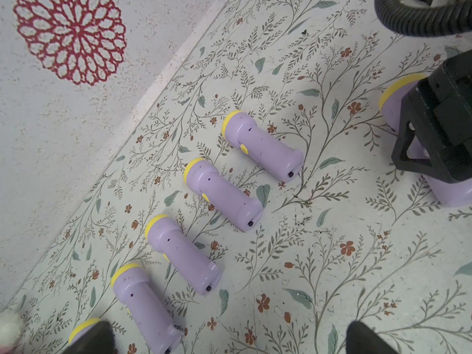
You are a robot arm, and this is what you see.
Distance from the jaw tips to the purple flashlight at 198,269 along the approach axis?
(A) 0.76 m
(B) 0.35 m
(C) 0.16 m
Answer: C
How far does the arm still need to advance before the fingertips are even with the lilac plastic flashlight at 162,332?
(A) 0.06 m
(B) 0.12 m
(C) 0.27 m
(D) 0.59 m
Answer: B
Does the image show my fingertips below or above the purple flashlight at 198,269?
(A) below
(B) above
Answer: A
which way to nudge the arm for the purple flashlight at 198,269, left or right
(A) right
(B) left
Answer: B
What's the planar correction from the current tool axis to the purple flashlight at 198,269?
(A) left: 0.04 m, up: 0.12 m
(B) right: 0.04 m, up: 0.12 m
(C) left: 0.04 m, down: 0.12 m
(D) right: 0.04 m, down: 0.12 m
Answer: C
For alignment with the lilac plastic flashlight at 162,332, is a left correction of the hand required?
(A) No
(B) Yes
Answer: B
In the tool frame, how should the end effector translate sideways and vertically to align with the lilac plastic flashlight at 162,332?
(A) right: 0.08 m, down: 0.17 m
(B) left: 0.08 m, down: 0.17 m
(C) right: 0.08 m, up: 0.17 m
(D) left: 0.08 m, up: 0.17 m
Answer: B
